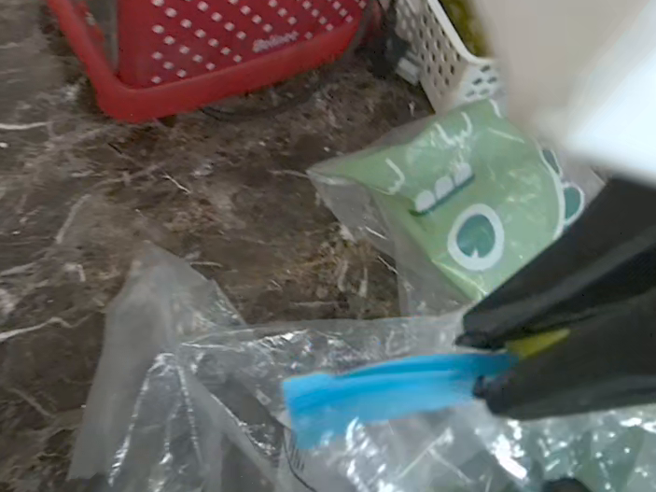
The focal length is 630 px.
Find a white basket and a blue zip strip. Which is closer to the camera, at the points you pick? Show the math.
White basket: at (462, 77), depth ≈ 52.5 cm
Blue zip strip: at (412, 385), depth ≈ 13.0 cm
Comparison: 13.0 < 52.5
Closer: blue zip strip
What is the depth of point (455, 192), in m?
0.45
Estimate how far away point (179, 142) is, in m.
0.50
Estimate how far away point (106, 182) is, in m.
0.46
